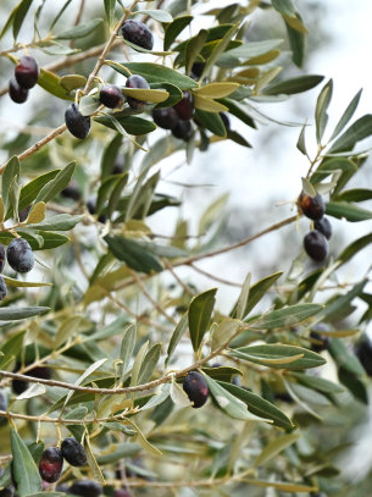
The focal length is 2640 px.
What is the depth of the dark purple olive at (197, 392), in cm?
151.3
